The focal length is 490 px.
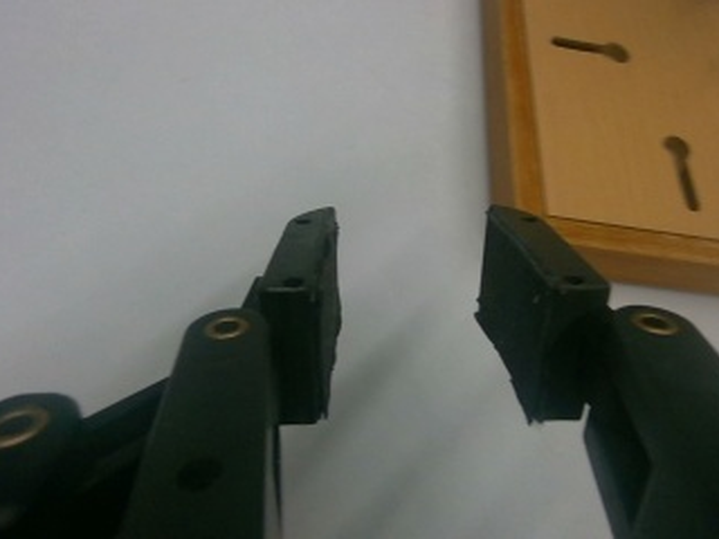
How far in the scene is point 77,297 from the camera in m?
0.140

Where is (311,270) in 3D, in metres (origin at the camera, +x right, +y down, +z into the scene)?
(-0.009, 0.000, 0.089)

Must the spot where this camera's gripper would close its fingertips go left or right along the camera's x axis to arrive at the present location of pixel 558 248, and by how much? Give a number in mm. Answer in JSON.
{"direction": "right", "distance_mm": 27}

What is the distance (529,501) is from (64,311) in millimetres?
138

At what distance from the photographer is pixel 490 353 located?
0.486ft

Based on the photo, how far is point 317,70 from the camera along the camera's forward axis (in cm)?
18.9

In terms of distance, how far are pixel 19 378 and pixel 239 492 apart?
0.108m

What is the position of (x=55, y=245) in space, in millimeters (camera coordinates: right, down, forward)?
(-89, -7, 146)

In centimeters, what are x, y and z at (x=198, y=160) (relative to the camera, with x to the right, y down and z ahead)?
(-5.3, -3.6, 16.5)

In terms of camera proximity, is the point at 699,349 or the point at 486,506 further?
the point at 486,506

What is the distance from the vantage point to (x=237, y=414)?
0.061 metres

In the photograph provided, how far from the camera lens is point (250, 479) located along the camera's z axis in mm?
53

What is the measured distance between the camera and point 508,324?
95 mm

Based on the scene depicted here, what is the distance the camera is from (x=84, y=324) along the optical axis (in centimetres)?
13.7

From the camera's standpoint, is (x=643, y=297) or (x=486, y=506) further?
(x=643, y=297)

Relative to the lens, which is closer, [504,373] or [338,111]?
[504,373]

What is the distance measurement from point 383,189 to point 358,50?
67 millimetres

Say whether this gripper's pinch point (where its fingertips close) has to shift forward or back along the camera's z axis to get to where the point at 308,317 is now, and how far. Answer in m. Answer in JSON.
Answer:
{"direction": "back", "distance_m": 0.023}

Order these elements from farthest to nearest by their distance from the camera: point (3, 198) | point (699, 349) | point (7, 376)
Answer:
point (3, 198)
point (7, 376)
point (699, 349)

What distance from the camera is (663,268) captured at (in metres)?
0.164

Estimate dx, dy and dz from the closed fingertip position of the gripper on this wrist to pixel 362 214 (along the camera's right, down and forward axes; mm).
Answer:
(-8, -14, 57)

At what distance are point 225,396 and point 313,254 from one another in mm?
36

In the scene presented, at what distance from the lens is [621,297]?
0.543ft

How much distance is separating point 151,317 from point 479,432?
0.324 ft

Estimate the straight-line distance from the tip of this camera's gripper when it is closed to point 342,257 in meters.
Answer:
0.051

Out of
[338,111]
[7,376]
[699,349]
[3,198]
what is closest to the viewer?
[699,349]

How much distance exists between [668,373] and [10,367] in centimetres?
14.8
